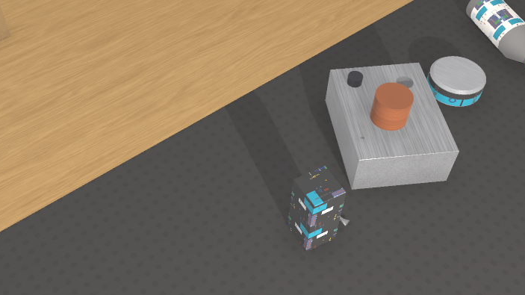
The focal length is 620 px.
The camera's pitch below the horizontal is 50 degrees.
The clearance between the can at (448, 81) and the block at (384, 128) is 0.028 m.
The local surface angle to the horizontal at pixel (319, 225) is 90 degrees.
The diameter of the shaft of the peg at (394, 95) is 0.051 m.
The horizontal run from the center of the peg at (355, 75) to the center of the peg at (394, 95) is 0.079 m.
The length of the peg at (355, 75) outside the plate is 0.013 m.
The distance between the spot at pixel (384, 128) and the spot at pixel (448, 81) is 0.179 m.
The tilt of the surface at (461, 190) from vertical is 90 degrees.
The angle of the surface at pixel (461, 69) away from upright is 90 degrees.
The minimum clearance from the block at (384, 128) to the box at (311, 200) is 0.065 m.
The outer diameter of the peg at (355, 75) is 0.022 m.
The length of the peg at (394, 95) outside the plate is 0.042 m.
